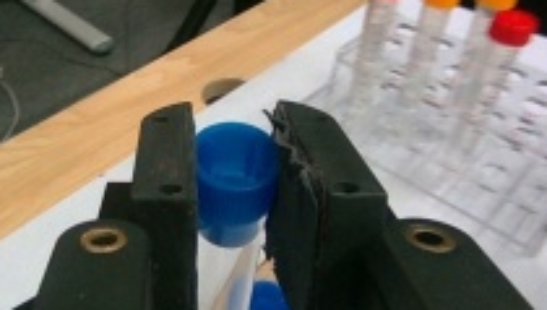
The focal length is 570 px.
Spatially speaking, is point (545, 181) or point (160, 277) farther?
point (545, 181)

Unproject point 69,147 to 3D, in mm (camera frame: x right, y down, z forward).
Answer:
(-156, -6, 415)

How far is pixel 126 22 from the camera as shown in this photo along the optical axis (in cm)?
171.8

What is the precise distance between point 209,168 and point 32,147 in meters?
0.36

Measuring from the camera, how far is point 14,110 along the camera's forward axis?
1345mm

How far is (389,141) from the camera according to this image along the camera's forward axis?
1.310 ft

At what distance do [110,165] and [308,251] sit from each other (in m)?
0.35

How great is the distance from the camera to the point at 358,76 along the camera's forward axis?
380mm

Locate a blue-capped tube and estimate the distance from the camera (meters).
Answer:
(233, 178), 0.089 meters

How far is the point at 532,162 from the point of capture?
1.095 feet

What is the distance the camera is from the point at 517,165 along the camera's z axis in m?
0.34

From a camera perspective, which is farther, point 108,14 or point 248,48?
point 108,14

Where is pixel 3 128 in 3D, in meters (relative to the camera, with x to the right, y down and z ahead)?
(-0.655, -0.062, 1.293)

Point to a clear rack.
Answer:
(540, 160)

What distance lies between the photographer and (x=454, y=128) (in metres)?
0.36

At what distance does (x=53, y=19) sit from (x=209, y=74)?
4.333 feet

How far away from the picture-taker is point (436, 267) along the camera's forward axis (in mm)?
70

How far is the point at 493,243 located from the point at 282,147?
1.024ft

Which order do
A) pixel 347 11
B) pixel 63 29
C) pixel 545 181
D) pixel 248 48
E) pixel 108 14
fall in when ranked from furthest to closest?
pixel 108 14 → pixel 63 29 → pixel 347 11 → pixel 248 48 → pixel 545 181
